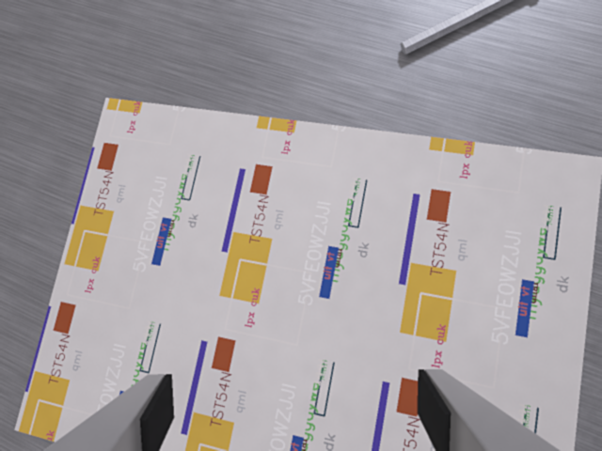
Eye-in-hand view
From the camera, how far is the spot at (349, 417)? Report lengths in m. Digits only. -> 0.247
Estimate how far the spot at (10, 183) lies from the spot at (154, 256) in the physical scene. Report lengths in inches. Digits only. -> 4.6
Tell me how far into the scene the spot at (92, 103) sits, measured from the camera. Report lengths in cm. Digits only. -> 31.1
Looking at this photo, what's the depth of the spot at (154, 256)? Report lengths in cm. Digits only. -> 28.3
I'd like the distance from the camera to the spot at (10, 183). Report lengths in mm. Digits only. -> 310
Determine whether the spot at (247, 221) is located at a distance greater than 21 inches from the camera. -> No.
